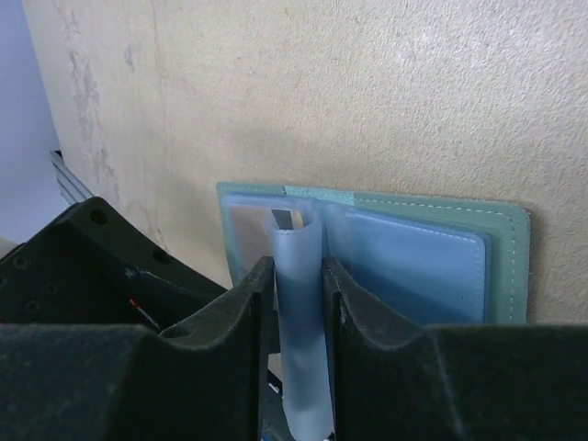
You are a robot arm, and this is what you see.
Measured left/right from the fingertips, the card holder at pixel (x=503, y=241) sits 0.059m right.
